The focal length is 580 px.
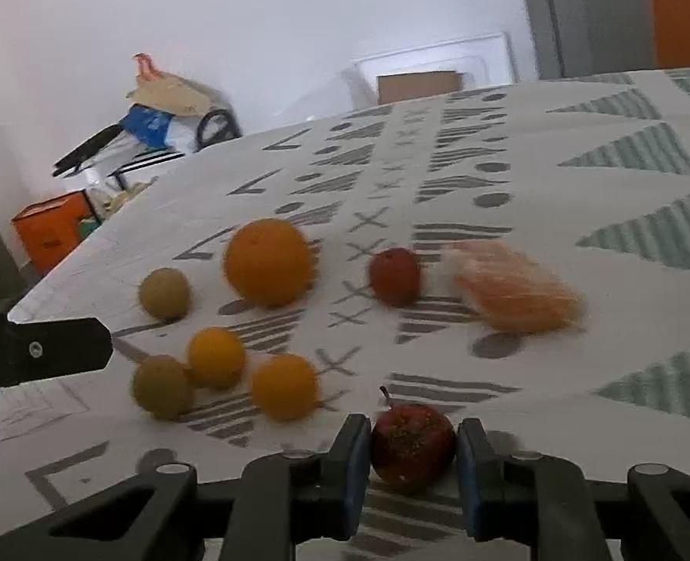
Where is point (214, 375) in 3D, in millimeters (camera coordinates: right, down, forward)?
(-52, 37, 224)

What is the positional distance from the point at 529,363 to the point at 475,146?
0.640 feet

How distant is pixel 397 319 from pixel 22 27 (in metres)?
2.391

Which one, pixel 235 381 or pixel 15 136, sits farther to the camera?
pixel 15 136

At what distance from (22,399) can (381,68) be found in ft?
5.099

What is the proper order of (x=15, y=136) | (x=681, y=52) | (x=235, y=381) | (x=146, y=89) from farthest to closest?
1. (x=15, y=136)
2. (x=146, y=89)
3. (x=681, y=52)
4. (x=235, y=381)

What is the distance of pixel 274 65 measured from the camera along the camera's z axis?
5.740 feet

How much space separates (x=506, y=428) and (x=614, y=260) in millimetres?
91

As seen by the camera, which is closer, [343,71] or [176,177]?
[176,177]

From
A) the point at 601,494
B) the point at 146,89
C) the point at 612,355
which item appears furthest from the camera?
the point at 146,89

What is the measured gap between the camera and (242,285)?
0.259m

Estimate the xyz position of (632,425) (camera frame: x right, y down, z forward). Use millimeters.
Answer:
(83, 43, 151)

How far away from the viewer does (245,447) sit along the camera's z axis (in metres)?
0.199

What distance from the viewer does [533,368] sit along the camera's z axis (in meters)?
0.184

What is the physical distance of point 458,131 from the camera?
37.7 centimetres

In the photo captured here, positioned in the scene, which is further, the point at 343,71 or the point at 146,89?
the point at 146,89

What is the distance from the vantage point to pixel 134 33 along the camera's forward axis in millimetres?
1816

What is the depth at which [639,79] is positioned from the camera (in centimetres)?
38.2

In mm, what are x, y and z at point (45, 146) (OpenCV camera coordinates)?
(-1316, -577, 2226)

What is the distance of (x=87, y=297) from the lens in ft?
1.141

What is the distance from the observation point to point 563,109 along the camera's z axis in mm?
360

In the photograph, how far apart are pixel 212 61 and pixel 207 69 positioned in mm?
35

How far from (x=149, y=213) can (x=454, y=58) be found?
133.2cm
